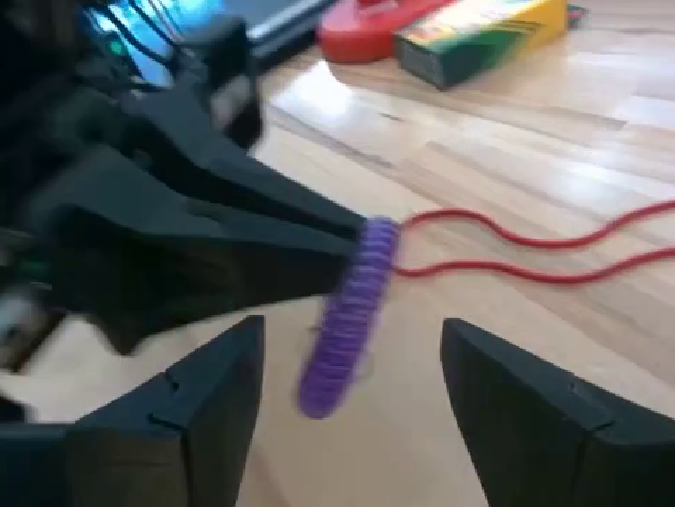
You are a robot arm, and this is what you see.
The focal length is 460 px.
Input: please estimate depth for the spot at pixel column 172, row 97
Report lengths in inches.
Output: 5.4 inches
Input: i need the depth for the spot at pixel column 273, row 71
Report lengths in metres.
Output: 0.467 metres
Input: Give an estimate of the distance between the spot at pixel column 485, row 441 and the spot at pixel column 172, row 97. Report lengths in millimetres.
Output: 124 millimetres
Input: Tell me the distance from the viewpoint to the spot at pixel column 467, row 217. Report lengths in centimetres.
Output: 21.9 centimetres
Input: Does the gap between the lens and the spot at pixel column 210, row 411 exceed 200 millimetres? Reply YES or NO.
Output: NO
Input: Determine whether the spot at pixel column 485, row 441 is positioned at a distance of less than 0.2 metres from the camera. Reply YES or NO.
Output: YES
